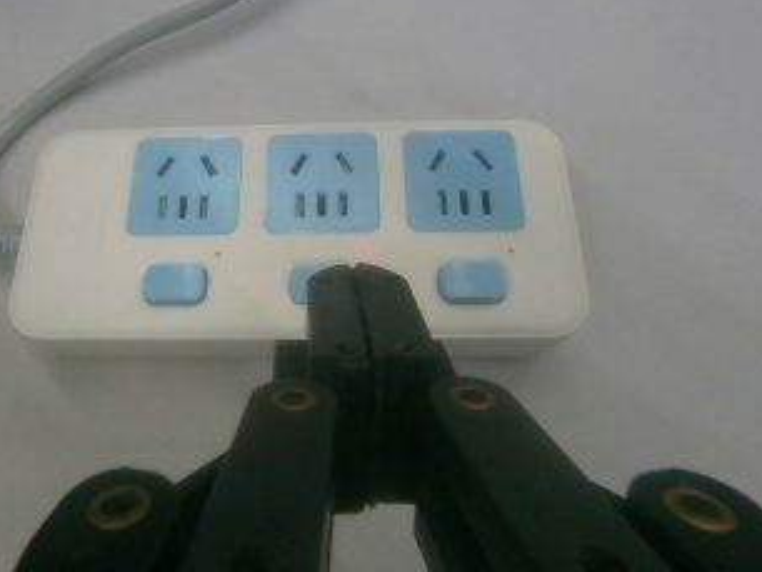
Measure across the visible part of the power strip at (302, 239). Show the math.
Actual size ≈ 16.4 cm
Endpoints: (23, 239), (578, 239)
Size in the image = 578 − 23 = 555 px
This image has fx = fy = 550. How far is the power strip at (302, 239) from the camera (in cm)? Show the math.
Distance = focal length × actual size / size in the image = 550 × 16.4 / 555 = 16.3 cm
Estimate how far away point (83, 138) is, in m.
0.176
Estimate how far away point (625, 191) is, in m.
0.191
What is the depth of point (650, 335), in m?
0.173
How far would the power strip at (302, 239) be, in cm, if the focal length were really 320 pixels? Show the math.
Distance = focal length × actual size / size in the image = 320 × 16.4 / 555 = 9.5 cm
